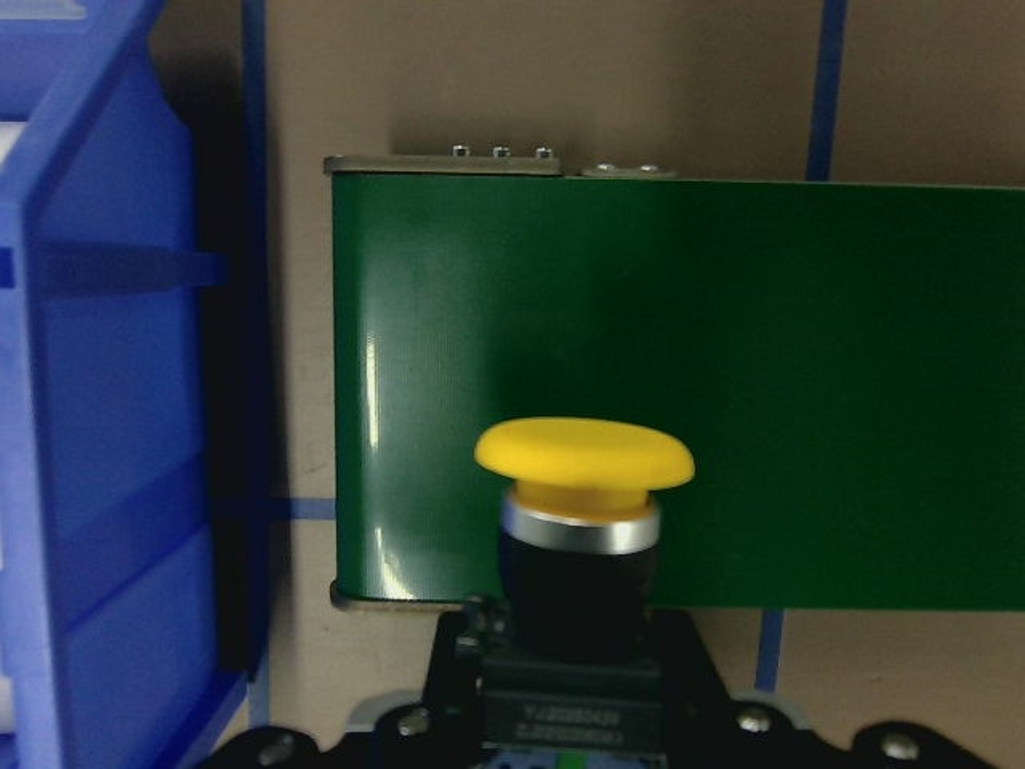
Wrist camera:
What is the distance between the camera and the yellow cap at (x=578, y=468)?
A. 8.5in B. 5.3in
B.
